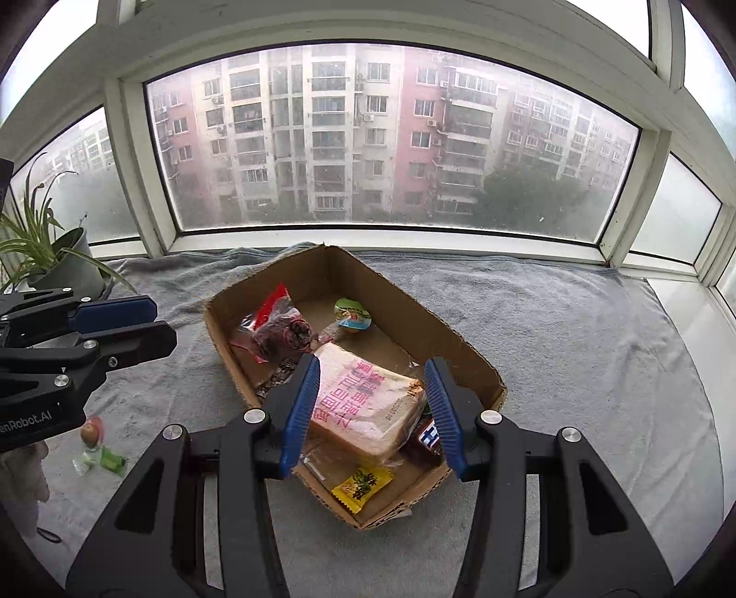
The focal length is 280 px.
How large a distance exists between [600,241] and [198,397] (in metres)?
0.72

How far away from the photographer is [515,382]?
26.8 cm

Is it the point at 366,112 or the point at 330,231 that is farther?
the point at 330,231

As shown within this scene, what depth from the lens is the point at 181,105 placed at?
0.896 ft

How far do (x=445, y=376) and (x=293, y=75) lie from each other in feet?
1.22

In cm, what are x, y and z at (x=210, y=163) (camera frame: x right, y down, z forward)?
(-23.9, -19.1, 34.7)

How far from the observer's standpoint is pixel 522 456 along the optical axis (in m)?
0.06

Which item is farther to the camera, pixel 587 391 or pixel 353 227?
pixel 353 227

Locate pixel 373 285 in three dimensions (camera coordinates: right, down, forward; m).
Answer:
(0.004, -0.006, 0.301)

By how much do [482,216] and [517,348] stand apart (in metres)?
0.23

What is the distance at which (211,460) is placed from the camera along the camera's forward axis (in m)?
0.06

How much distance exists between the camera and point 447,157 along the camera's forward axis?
1.189ft

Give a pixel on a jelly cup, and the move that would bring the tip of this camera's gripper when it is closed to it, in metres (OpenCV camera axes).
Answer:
[352, 315], offset (-0.019, -0.011, 0.166)

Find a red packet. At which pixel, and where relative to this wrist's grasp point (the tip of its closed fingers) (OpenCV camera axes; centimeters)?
(276, 331), offset (-8.4, 0.0, 11.3)

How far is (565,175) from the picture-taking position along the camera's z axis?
1.193 ft

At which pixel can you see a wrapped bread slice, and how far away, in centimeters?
(364, 405), 20.3 centimeters

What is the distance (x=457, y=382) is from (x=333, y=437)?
127mm

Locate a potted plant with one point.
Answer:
[55,257]

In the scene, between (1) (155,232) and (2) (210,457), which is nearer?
(2) (210,457)

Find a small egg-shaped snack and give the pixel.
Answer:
[91, 430]

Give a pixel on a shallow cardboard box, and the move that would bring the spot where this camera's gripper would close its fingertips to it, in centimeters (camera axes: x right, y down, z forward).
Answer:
(460, 349), offset (7.9, 1.6, 10.9)

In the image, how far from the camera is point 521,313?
13.53 inches

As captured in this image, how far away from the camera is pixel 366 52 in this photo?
0.26 m
